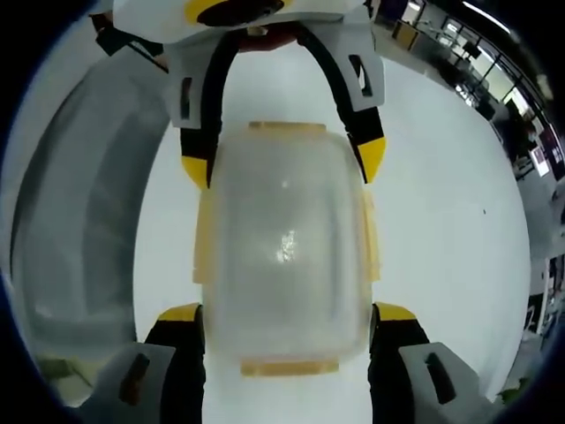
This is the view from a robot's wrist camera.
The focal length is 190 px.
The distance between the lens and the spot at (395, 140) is 23.6 centimeters.
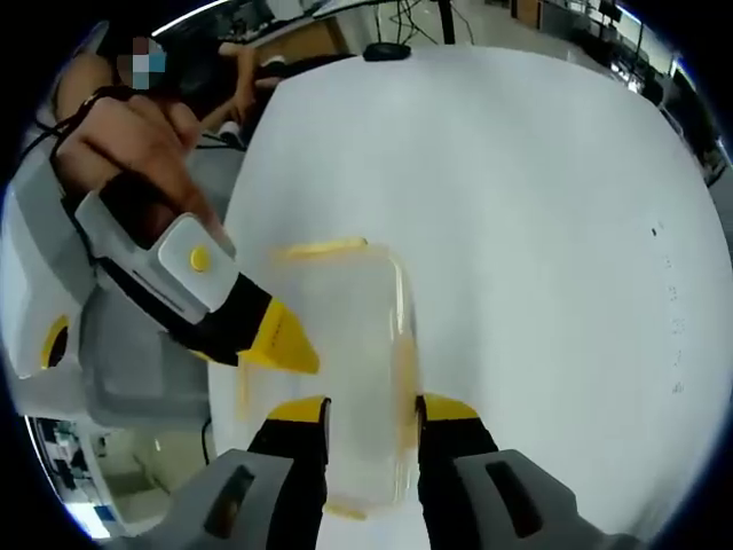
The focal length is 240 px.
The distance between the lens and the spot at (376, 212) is 23.0 centimeters.
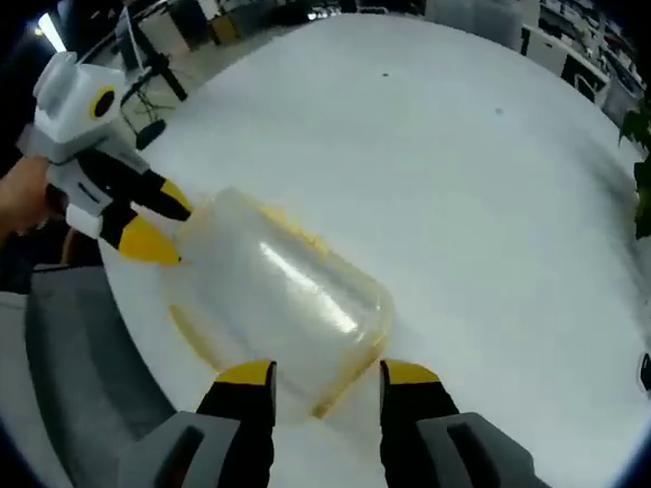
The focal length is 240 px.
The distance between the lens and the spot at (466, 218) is 21.6 centimeters.
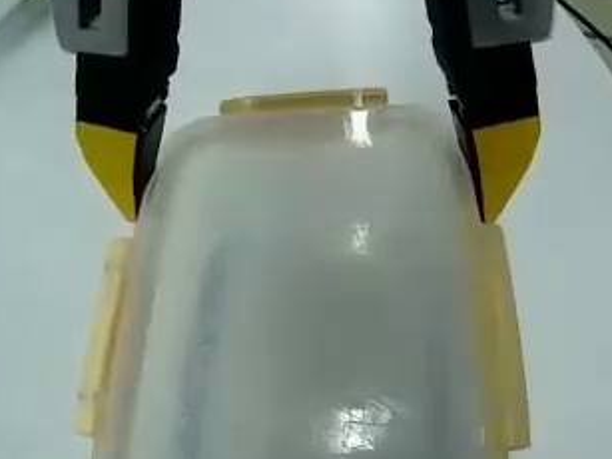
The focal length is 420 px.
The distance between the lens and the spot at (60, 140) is 28.5 centimeters.
